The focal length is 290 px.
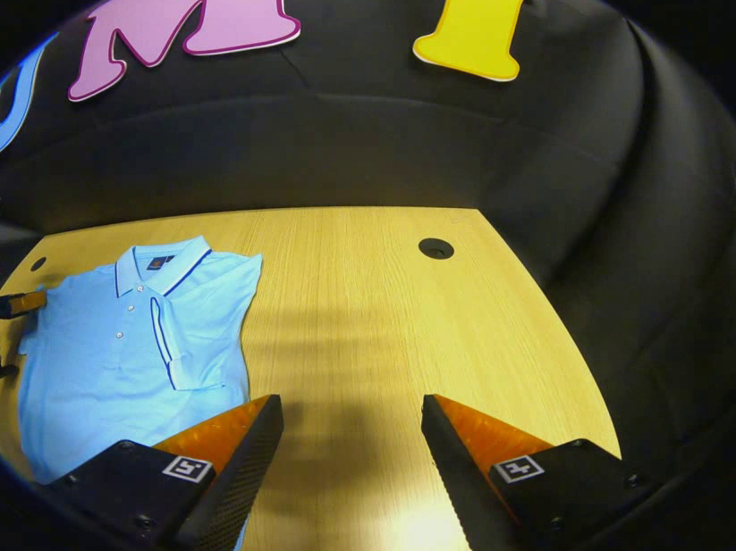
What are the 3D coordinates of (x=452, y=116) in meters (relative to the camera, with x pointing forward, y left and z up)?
(0.354, -0.131, 0.268)

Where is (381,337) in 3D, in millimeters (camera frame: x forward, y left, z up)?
(292, -14, -73)

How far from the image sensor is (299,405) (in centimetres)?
22.5

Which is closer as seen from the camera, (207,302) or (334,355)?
(334,355)

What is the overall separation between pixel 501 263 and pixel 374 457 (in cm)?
34.4

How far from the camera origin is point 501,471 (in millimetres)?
63

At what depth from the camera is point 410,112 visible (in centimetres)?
34.6

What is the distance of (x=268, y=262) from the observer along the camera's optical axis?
14.95 inches

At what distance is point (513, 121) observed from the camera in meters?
0.355

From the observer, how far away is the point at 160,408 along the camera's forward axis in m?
0.192

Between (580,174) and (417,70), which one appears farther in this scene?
(580,174)

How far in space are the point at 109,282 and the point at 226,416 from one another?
15.91 inches

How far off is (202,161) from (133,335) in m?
0.312

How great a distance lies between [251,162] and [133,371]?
1.225 feet

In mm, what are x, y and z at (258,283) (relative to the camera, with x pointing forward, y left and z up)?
(347, 139, -12)

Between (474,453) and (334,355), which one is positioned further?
(334,355)

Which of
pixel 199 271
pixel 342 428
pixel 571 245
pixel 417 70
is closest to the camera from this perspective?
pixel 342 428

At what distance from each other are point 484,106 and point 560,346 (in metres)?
0.393

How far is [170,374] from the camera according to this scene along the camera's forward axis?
8.76 inches

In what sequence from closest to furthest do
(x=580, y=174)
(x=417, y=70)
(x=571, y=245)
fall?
(x=417, y=70) < (x=580, y=174) < (x=571, y=245)

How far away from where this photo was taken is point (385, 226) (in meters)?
0.465

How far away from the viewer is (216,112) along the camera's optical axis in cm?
29.7
